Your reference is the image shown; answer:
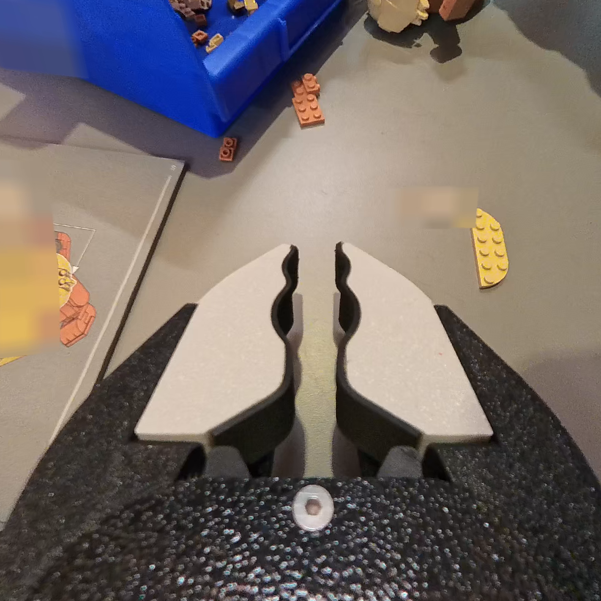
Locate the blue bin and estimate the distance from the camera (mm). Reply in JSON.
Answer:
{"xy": [158, 59], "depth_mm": 163}

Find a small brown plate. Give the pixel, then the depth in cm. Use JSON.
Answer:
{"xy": [228, 149], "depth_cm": 20.2}

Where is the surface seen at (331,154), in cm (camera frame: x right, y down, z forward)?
(2.0, -9.2, 20.4)

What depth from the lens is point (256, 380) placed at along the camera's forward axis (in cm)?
7.5

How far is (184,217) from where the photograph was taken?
192mm

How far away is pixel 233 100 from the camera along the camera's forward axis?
178mm

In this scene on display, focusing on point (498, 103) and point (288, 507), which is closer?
point (288, 507)

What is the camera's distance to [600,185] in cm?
18.8

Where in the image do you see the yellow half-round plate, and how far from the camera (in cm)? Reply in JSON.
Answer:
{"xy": [490, 250], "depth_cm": 17.4}

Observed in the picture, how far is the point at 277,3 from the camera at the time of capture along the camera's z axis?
0.18m

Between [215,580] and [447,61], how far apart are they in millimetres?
305

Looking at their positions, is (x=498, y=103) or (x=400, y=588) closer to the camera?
(x=400, y=588)

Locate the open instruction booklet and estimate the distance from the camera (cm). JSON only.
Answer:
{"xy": [22, 419], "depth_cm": 15.4}

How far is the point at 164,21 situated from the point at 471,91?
196 millimetres

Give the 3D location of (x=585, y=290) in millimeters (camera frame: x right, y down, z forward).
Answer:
(147, -6, 167)

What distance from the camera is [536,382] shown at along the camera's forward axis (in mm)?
153

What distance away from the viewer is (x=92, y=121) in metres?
0.22

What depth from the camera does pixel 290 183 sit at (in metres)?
0.20

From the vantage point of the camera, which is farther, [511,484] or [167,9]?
[167,9]

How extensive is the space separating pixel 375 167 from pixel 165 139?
13.3cm

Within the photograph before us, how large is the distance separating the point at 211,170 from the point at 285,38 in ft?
0.28
